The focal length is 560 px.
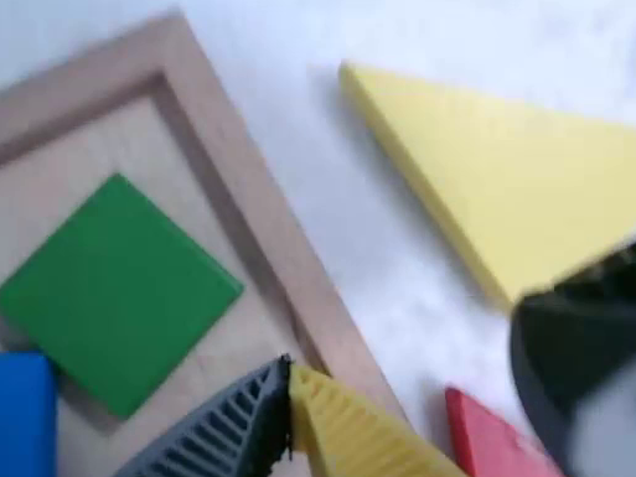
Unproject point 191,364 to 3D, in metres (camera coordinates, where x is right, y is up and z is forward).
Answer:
(-0.028, -0.028, 0.124)

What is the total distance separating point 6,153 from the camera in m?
0.119

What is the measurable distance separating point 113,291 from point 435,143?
0.077m

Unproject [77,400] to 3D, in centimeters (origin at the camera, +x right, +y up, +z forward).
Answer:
(-5.2, -3.5, 12.1)

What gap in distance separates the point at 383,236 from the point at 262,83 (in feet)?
0.150

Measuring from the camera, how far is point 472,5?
140 millimetres

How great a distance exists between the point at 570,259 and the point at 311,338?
2.46 inches

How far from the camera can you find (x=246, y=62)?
13.2cm

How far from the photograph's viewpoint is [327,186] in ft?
0.435

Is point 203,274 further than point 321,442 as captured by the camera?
Yes

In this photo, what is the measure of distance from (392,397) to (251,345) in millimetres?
34

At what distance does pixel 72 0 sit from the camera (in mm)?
128

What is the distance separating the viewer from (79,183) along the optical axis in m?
0.125

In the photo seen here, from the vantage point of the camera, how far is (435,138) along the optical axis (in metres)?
0.127

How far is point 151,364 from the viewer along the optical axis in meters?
0.115

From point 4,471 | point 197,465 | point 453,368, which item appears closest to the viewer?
point 197,465

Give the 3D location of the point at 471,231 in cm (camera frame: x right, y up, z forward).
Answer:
(3.5, 0.2, 12.6)

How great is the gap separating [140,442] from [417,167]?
3.39 inches

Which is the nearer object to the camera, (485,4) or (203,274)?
(203,274)

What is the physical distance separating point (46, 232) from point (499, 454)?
112 millimetres

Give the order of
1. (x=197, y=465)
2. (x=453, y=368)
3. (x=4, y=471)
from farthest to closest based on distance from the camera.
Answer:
(x=453, y=368) → (x=4, y=471) → (x=197, y=465)

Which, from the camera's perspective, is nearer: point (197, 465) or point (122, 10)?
point (197, 465)

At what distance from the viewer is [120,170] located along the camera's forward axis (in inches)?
4.95
